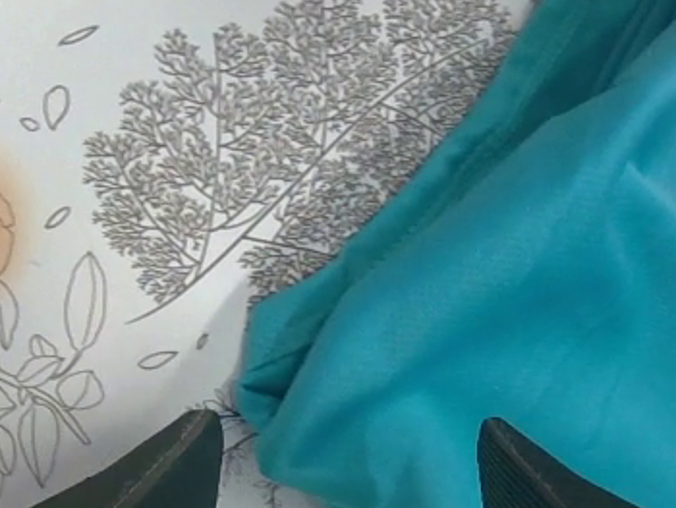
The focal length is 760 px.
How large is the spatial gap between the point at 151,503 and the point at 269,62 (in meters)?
0.114

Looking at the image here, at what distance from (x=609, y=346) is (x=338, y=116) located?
0.309 ft

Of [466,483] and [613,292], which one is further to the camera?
[613,292]

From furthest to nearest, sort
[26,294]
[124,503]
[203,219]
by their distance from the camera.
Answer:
[203,219]
[26,294]
[124,503]

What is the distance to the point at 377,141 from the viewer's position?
20.0 centimetres

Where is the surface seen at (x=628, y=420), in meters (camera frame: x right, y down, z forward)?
(0.082, 0.046, 0.207)

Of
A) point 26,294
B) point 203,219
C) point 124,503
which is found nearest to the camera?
point 124,503

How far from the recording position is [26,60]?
0.153 m

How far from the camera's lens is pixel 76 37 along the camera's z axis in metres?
0.158

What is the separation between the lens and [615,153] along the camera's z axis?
0.172 m

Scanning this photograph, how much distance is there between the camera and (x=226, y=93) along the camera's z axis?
0.177 m

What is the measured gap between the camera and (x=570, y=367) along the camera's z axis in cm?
19.7

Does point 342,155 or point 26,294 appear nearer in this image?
point 26,294

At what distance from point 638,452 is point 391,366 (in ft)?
0.305

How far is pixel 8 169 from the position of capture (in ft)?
0.497

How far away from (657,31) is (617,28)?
0.040ft

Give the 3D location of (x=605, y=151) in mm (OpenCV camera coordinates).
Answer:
(60, -23, 171)

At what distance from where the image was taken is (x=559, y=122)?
182 millimetres

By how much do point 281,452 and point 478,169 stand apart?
0.098 meters

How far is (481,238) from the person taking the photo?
0.547 feet

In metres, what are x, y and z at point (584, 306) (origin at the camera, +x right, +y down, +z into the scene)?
(0.062, 0.013, 0.191)

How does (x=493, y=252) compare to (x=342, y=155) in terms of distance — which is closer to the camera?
(x=493, y=252)

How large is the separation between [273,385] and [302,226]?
40 millimetres
